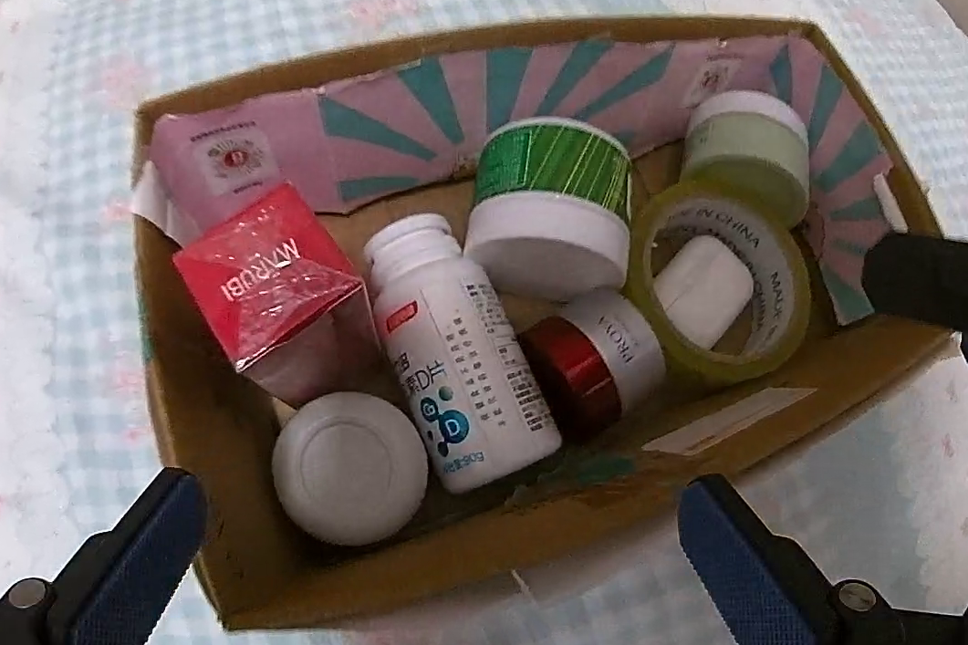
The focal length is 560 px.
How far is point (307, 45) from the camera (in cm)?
29.7
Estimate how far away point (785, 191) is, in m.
0.231
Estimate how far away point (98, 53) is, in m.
0.291
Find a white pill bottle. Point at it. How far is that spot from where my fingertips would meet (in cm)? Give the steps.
Where the fingertips would meet: at (441, 473), depth ≈ 13.1 cm
White pill bottle: at (463, 352), depth ≈ 20.8 cm
Forward = object depth − fingertip depth = 20.8 − 13.1 = 7.7 cm
Right of the fingertips ≈ 0.8 cm
Down from the fingertips ≈ -2.5 cm
Straight-line distance = √(forward² + right² + down²) = √(7.7² + 0.8² + (-2.5)²) = 8.1 cm
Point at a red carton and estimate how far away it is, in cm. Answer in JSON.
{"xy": [272, 284], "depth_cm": 15.2}
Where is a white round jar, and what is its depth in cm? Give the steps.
Position in the image: (349, 480)
Opposite edges: (272, 469), (428, 469)
Span in pixels = 428 − 272 = 156 px
True span ≈ 5.7 cm
Depth = focal length × true span ÷ span in pixels = 560 × 5.7 ÷ 156 = 20.5 cm
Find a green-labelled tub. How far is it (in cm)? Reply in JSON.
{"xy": [550, 192], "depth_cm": 21.0}
